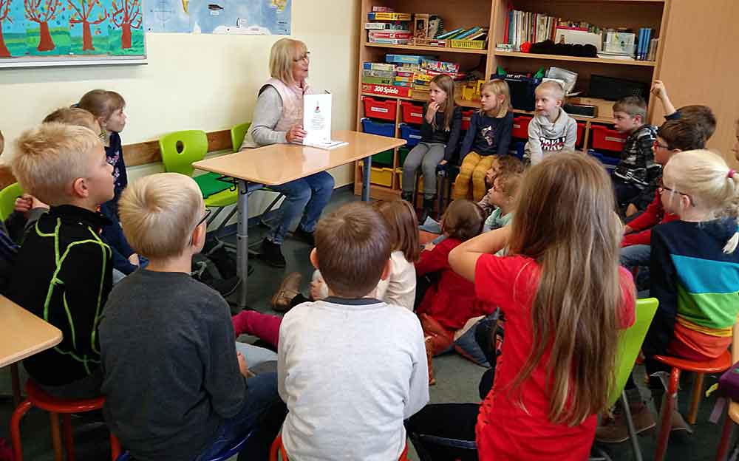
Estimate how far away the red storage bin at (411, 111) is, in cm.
496.1
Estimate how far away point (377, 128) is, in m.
5.082
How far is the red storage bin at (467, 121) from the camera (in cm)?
475.4
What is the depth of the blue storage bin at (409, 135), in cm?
499.2
